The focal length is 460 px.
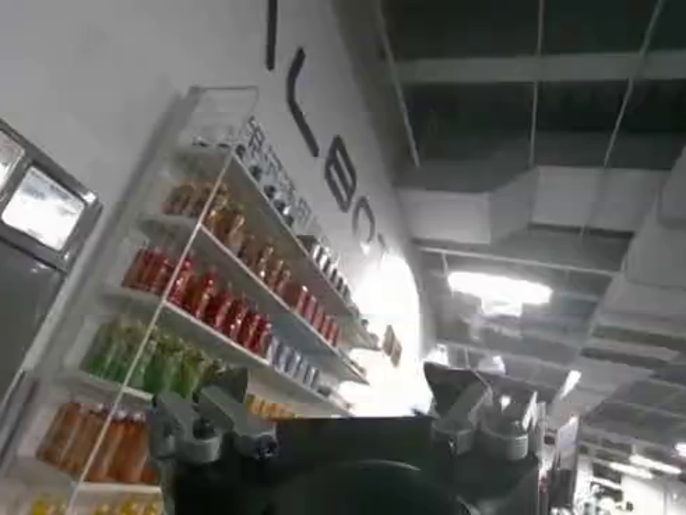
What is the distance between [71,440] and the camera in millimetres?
1351

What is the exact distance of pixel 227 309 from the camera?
6.848 feet

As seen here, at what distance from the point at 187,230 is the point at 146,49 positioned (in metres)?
0.76

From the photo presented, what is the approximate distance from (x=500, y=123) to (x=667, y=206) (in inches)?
68.47

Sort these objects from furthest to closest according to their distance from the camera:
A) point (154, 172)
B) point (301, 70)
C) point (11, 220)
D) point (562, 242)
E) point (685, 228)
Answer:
point (562, 242), point (685, 228), point (301, 70), point (154, 172), point (11, 220)

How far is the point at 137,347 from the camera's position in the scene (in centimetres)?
150.4

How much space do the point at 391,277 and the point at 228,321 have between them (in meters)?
3.71

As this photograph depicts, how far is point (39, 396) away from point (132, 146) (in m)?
0.96

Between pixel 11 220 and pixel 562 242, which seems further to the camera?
pixel 562 242

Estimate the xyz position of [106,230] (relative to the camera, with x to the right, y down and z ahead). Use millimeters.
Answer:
(-890, -102, 1695)

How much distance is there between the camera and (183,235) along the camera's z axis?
1671mm

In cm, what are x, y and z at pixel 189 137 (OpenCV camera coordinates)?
(-66.6, -51.5, 197.3)

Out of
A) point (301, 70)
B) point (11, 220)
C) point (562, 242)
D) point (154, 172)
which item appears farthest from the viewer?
point (562, 242)

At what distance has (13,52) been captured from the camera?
1.32 meters

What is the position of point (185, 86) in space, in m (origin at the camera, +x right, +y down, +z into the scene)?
(-0.697, -0.752, 2.011)

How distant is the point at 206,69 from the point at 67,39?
0.71m

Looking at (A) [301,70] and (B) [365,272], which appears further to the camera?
(B) [365,272]

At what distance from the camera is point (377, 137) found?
14.629 ft

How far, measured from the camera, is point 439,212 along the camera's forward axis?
5307 mm

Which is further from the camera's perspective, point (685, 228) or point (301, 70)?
point (685, 228)

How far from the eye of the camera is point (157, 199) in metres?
1.82

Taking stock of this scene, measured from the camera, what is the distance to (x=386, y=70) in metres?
4.36

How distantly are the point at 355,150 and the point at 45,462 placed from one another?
3218 mm
